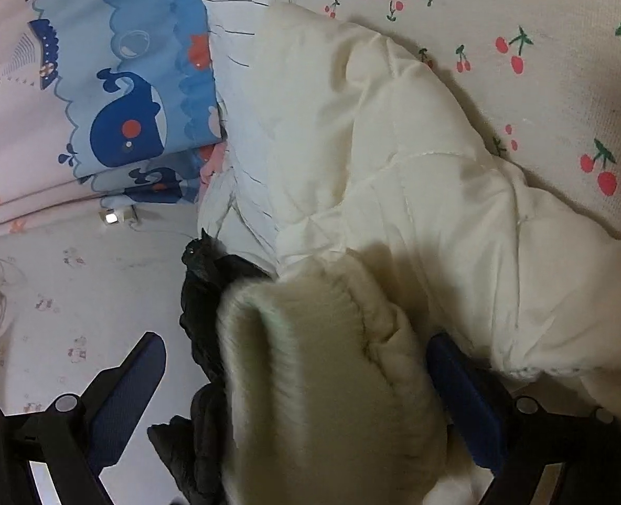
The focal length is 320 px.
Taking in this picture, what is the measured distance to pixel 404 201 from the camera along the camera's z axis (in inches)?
4.32

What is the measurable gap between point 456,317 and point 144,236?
1326 mm

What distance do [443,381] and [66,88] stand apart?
3.110 ft

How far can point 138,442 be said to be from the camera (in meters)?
0.840

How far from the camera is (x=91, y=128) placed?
67.9cm

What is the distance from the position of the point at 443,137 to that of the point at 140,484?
1.192m

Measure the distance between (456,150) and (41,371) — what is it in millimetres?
1531

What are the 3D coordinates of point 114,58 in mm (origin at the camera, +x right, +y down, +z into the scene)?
(-478, -477, 580)

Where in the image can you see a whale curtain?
(112, 61)

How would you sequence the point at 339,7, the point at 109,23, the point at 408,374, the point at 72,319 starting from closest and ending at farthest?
the point at 408,374 → the point at 339,7 → the point at 109,23 → the point at 72,319

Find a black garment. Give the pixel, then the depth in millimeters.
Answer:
(201, 324), 718 millimeters

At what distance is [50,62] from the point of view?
0.505 meters

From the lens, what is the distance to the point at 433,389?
9.8 cm

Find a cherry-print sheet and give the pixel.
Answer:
(558, 9)

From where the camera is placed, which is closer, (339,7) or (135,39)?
(339,7)

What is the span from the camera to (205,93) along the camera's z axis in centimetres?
71.8

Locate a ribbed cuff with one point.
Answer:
(311, 402)

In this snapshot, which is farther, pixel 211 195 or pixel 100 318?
pixel 100 318

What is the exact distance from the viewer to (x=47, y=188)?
74.2cm

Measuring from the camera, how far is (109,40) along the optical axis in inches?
21.29

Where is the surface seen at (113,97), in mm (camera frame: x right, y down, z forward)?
(-506, -399, 651)
